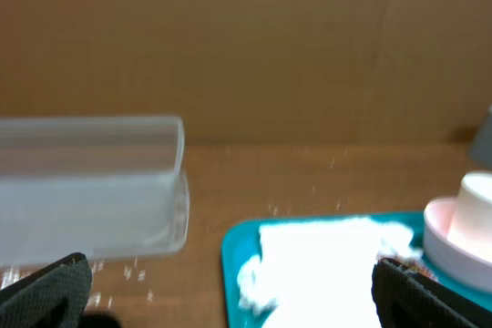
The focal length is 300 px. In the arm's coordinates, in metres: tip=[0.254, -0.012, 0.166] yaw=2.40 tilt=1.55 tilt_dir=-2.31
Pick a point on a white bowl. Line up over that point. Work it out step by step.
White bowl: at (490, 277)
Spot straight below the gripper: below the image
Error right in the image ~ 0.258 m
Error up in the image ~ 0.136 m
Image right, in the arm's axes = (cos(yaw), sin(yaw)) = (cos(2.40), sin(2.40)) = (-0.737, 0.675)
Image up, in the arm's axes = (-sin(yaw), cos(yaw)) = (-0.675, -0.737)
Move = error right * image right + error up * image up = 0.258 * (-0.737, 0.675) + 0.136 * (-0.675, -0.737) = (-0.282, 0.074) m
Target = tip + move = (0.254, -0.012) + (-0.282, 0.074) = (-0.028, 0.062) m
Length of the move = sqrt((-0.282)**2 + 0.074**2) = 0.292 m
Lined up to begin with (within 0.02 m)? 0.292 >= 0.02, so no
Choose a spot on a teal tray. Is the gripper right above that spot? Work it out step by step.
Teal tray: at (241, 247)
Spot straight below the gripper: below the image
Error right in the image ~ 0.017 m
Error up in the image ~ 0.202 m
Image right, in the arm's axes = (cos(yaw), sin(yaw)) = (cos(2.40), sin(2.40)) = (-0.737, 0.675)
Image up, in the arm's axes = (-sin(yaw), cos(yaw)) = (-0.675, -0.737)
Move = error right * image right + error up * image up = 0.017 * (-0.737, 0.675) + 0.202 * (-0.675, -0.737) = (-0.149, -0.137) m
Target = tip + move = (0.254, -0.012) + (-0.149, -0.137) = (0.105, -0.149) m
Length of the move = sqrt((-0.149)**2 + (-0.137)**2) = 0.202 m
Lined up (within 0.02 m)? 0.202 >= 0.02, so no
